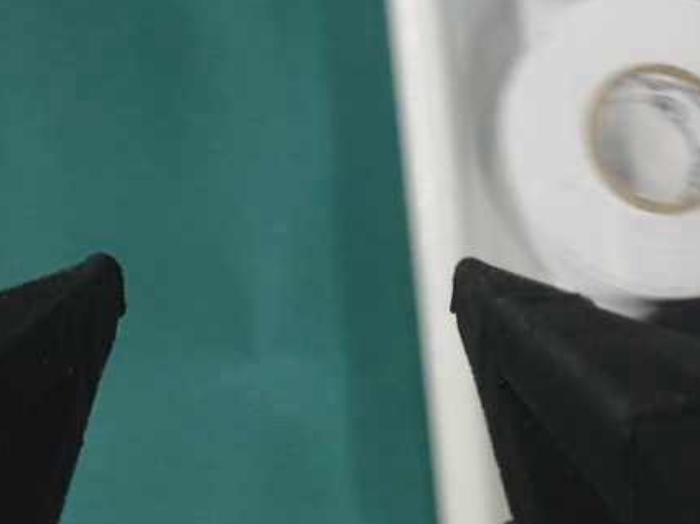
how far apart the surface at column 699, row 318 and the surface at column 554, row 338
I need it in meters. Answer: 0.14 metres
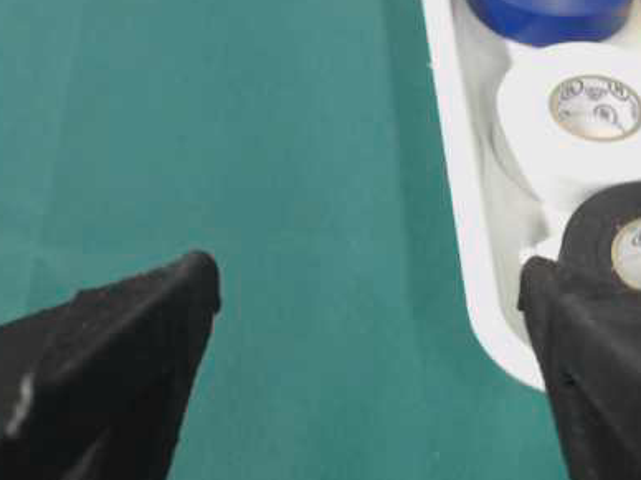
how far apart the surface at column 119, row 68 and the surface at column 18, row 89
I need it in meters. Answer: 0.04 metres
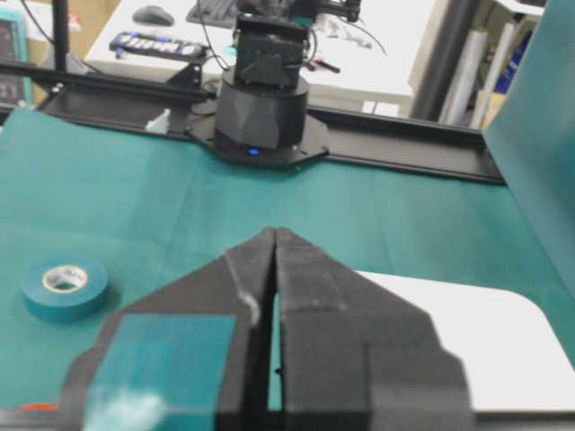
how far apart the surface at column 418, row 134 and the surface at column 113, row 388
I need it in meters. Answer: 0.95 metres
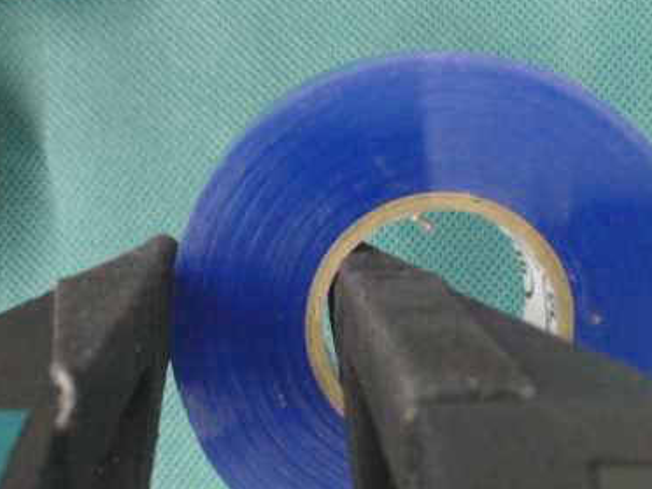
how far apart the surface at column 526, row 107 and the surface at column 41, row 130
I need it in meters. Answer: 0.11 metres
